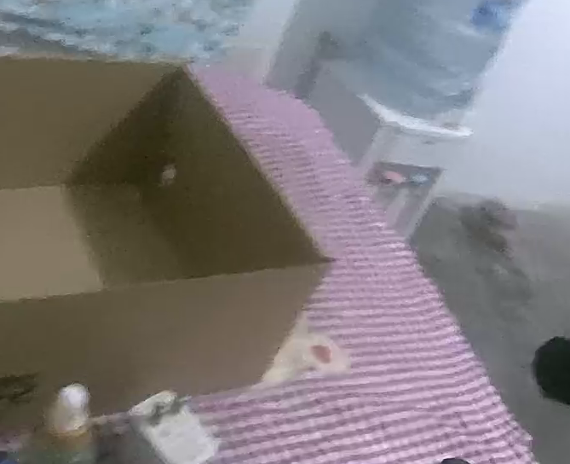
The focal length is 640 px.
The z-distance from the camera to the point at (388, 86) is 4 ft.
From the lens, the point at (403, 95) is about 4 ft away.
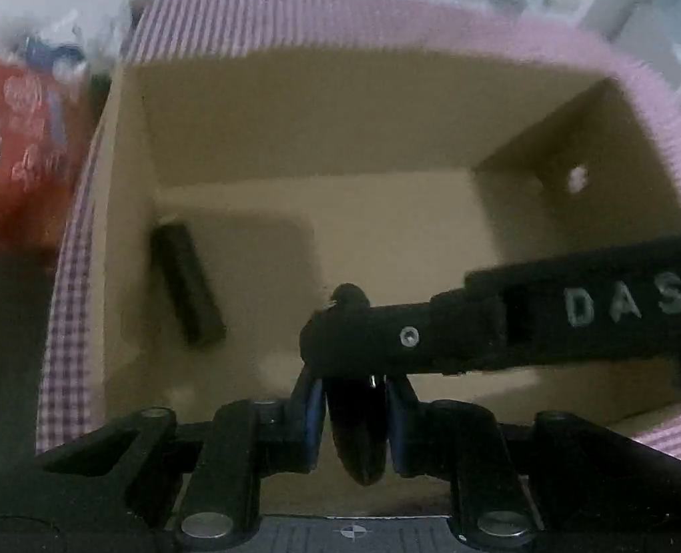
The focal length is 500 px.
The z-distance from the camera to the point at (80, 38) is 3 ft.
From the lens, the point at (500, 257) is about 1 ft away.
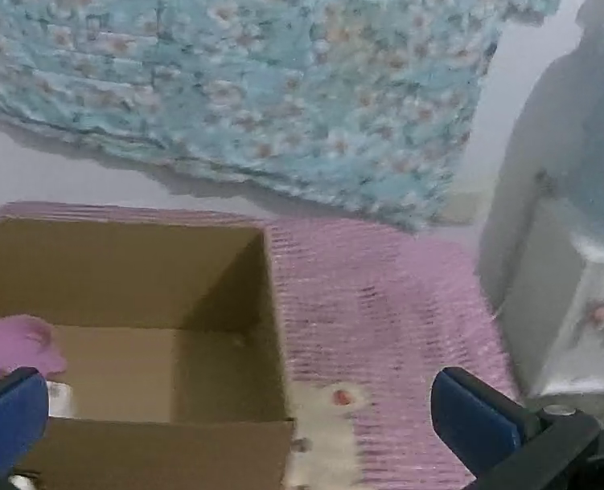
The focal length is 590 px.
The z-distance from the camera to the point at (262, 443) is 1 ft.
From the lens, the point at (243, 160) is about 4 ft away.
